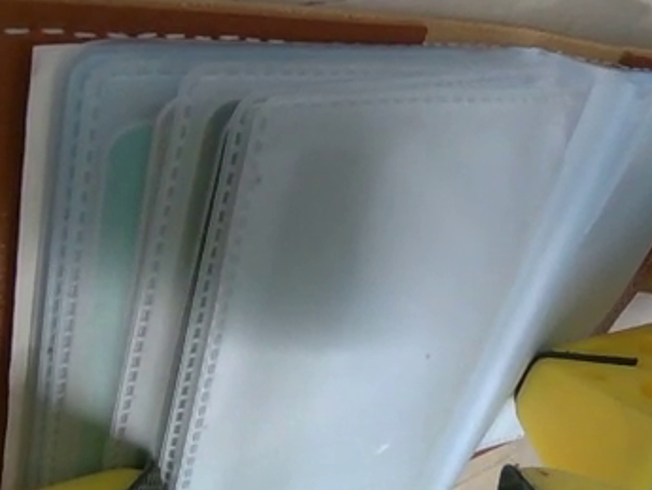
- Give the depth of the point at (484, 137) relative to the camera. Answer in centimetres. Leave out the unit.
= 9.4
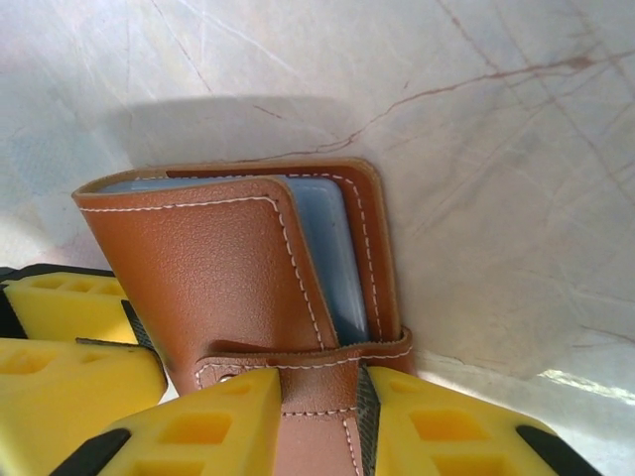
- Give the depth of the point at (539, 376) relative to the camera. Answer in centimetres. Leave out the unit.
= 7.8
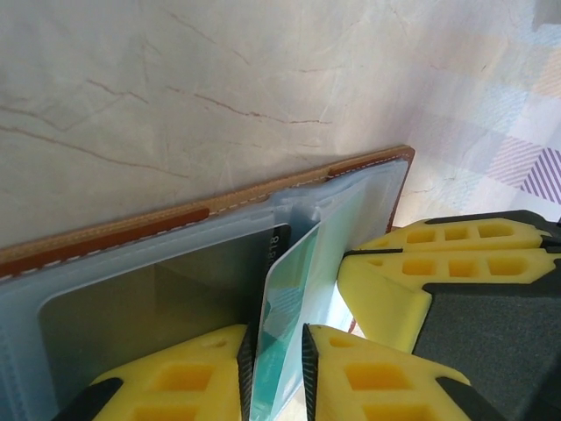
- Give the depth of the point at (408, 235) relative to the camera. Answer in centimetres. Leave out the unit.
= 12.9
